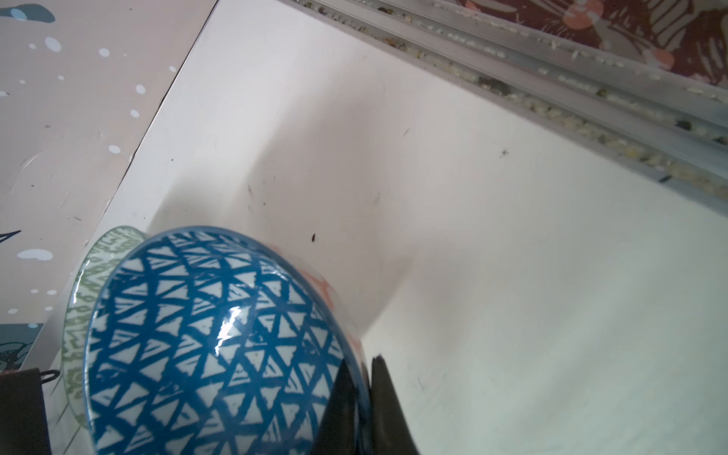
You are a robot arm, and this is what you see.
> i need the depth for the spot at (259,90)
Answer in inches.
8.8 in
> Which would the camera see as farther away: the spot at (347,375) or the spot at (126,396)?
the spot at (126,396)
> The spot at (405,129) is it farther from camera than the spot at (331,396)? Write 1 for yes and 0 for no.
1
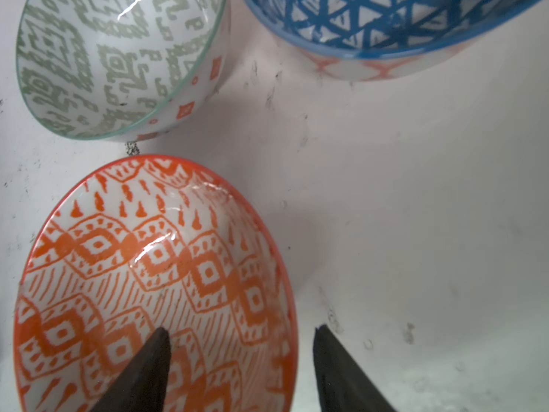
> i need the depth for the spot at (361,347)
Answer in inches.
4.9 in
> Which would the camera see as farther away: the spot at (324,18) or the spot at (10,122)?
the spot at (10,122)
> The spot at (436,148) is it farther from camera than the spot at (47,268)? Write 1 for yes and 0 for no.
1
